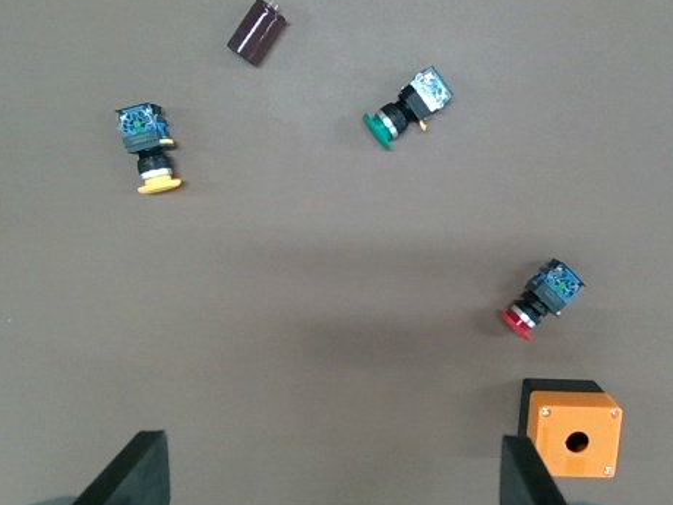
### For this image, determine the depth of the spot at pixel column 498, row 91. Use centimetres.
51.7

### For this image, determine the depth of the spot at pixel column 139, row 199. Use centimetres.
56.4

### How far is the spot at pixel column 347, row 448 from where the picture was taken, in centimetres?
59.7

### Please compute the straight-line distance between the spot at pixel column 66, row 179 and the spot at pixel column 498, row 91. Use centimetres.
42.3

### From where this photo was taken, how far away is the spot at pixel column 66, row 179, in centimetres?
56.5

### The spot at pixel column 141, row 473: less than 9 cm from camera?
no

